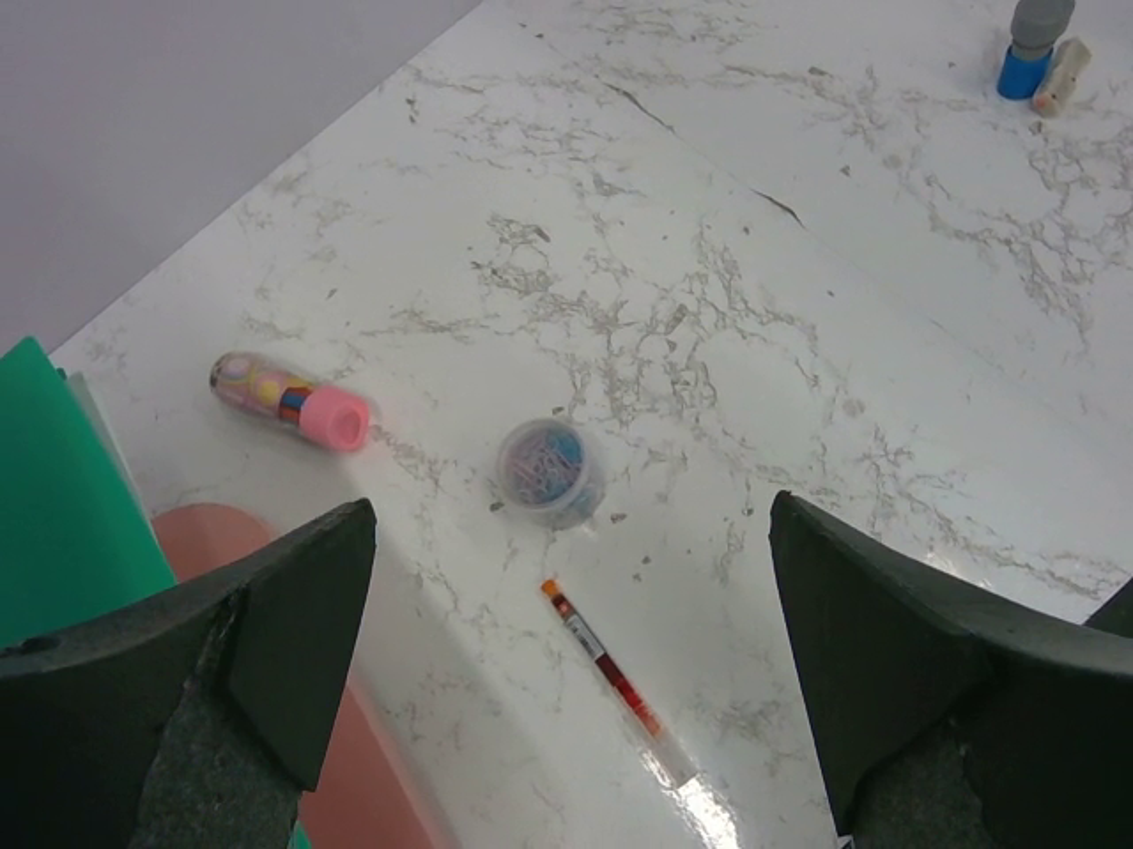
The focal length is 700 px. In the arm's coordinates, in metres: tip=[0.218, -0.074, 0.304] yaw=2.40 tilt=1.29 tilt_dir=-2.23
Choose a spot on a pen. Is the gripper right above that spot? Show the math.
Pen: at (611, 669)
Spot straight below the gripper: (709, 642)
Error right in the picture ≈ -0.058 m
Error up in the picture ≈ -0.014 m
Picture right, in the arm's axes = (cos(yaw), sin(yaw)) = (cos(2.40), sin(2.40)) = (-0.737, 0.675)
Picture up, in the arm's axes = (-sin(yaw), cos(yaw)) = (-0.675, -0.737)
Move = error right * picture right + error up * picture up = -0.058 * (-0.737, 0.675) + (-0.014) * (-0.675, -0.737) = (0.052, -0.029) m
New position = tip + move = (0.218, -0.074) + (0.052, -0.029) = (0.270, -0.103) m
Distance to move = sqrt(0.052^2 + (-0.029)^2) = 0.060 m
Lined up (within 0.02 m)? 0.060 >= 0.02, so no
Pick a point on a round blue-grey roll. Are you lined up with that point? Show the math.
Round blue-grey roll: at (549, 471)
Spot straight below the gripper: (709, 642)
Error right in the picture ≈ -0.083 m
Error up in the picture ≈ 0.099 m
Picture right, in the arm's axes = (cos(yaw), sin(yaw)) = (cos(2.40), sin(2.40)) = (-0.737, 0.675)
Picture up, in the arm's axes = (-sin(yaw), cos(yaw)) = (-0.675, -0.737)
Move = error right * picture right + error up * picture up = -0.083 * (-0.737, 0.675) + 0.099 * (-0.675, -0.737) = (-0.006, -0.129) m
New position = tip + move = (0.218, -0.074) + (-0.006, -0.129) = (0.212, -0.203) m
Distance to move = sqrt((-0.006)^2 + (-0.129)^2) = 0.129 m
Lined up (within 0.02 m)? 0.129 >= 0.02, so no
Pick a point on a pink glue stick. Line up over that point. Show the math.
Pink glue stick: at (292, 400)
Spot straight below the gripper: (709, 642)
Error right in the picture ≈ -0.280 m
Error up in the picture ≈ 0.174 m
Picture right, in the arm's axes = (cos(yaw), sin(yaw)) = (cos(2.40), sin(2.40)) = (-0.737, 0.675)
Picture up, in the arm's axes = (-sin(yaw), cos(yaw)) = (-0.675, -0.737)
Move = error right * picture right + error up * picture up = -0.280 * (-0.737, 0.675) + 0.174 * (-0.675, -0.737) = (0.089, -0.317) m
New position = tip + move = (0.218, -0.074) + (0.089, -0.317) = (0.307, -0.391) m
Distance to move = sqrt(0.089^2 + (-0.317)^2) = 0.329 m
Lined up already (within 0.02 m)? 0.329 >= 0.02, so no
